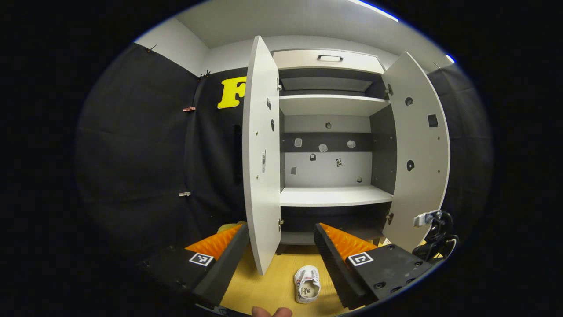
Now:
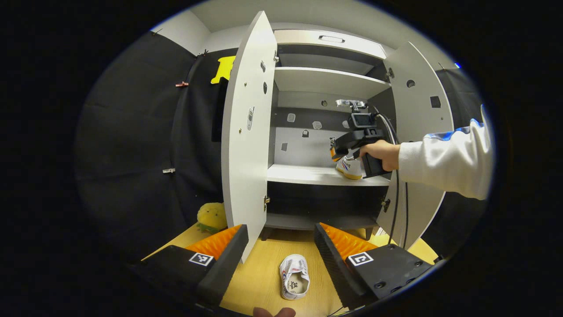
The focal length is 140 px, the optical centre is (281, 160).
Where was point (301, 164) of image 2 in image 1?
[310, 186]
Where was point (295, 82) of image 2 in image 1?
[299, 107]
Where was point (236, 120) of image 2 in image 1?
[253, 167]
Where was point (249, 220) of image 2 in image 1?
[266, 239]
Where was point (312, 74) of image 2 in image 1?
[314, 101]
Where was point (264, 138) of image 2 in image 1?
[275, 170]
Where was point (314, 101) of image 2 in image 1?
[318, 123]
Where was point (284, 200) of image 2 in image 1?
[296, 219]
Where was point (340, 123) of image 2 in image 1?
[345, 144]
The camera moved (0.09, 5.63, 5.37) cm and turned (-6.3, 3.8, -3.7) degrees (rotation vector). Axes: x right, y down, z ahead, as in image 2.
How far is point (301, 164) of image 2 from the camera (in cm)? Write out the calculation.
Match in image 1: (310, 186)
Lens distortion: small
Without the rotation = (310, 186) rotated by (6.3, -3.8, 3.7) degrees = (299, 172)
Disparity in y = 172 - 164 = 8 px, too small to triangulate
Depth by eye ≈ 72.3 cm
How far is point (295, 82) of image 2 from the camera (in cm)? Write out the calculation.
Match in image 1: (299, 107)
Lens distortion: too large to triangulate
Depth by eye ≈ 54.7 cm
